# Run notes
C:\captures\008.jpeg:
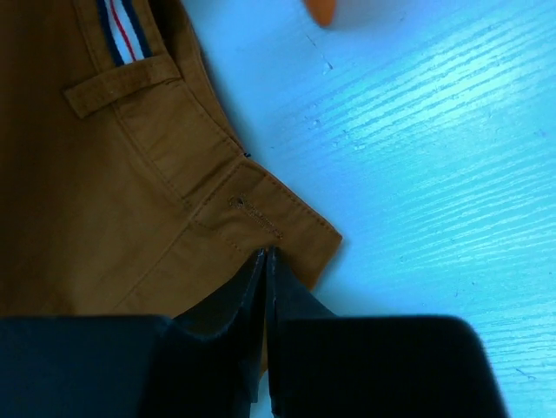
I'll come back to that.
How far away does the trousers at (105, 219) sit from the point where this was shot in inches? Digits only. 6.9
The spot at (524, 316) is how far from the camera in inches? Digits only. 5.2
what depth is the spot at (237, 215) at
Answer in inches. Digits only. 6.3
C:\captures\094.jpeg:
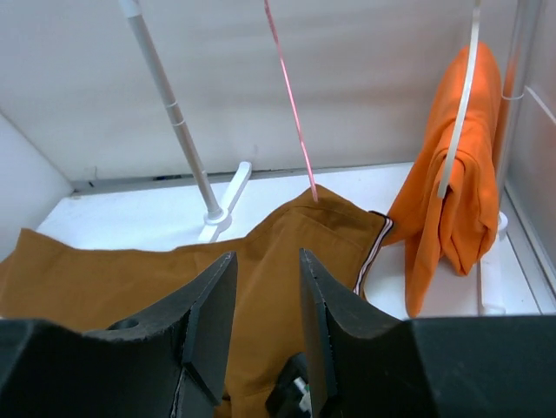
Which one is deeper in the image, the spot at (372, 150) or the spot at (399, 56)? spot at (372, 150)
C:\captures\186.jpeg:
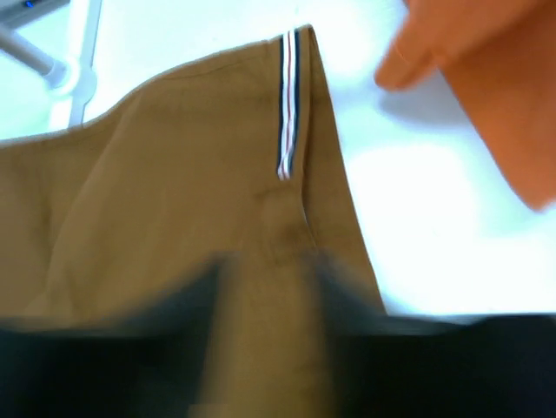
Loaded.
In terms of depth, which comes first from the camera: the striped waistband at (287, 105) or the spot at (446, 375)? spot at (446, 375)
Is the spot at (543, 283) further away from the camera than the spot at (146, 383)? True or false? True
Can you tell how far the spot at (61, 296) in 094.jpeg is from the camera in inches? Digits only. 27.9
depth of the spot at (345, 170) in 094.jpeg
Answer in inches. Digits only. 31.3
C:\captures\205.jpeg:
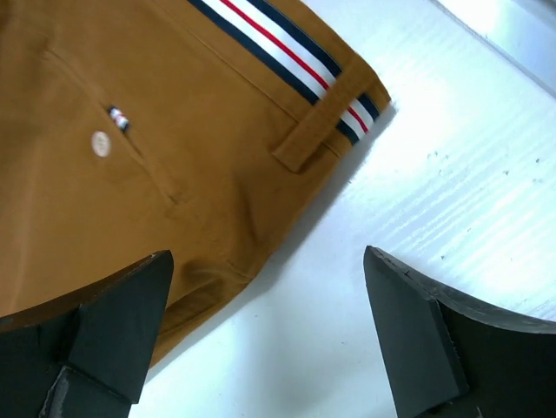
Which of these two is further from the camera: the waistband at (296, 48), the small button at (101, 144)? small button
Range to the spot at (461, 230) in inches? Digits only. 5.8
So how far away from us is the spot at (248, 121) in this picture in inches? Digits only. 6.3
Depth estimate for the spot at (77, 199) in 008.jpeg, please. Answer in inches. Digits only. 6.9
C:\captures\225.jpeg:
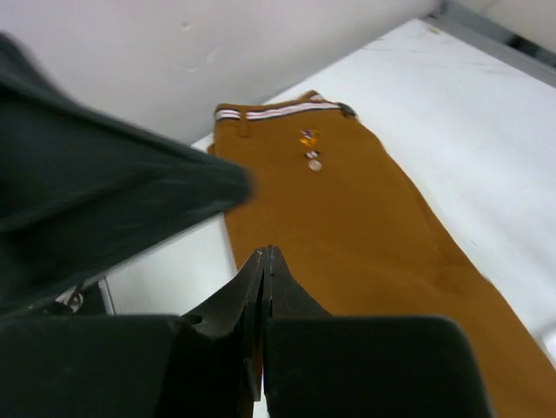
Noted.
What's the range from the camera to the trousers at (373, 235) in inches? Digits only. 15.4
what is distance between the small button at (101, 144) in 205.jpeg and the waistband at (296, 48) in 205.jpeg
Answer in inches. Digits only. 5.0
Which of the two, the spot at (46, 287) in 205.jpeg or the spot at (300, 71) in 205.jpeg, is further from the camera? spot at (46, 287) in 205.jpeg
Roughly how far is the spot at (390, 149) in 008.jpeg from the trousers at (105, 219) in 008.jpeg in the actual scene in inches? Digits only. 5.6
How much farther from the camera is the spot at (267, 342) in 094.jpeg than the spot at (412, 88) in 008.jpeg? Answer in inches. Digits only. 11.3
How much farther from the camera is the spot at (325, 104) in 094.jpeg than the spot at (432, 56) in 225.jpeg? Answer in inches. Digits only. 6.3
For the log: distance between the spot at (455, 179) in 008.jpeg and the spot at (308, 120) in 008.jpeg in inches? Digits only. 2.7
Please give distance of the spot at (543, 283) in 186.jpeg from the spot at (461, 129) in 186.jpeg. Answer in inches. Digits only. 4.8
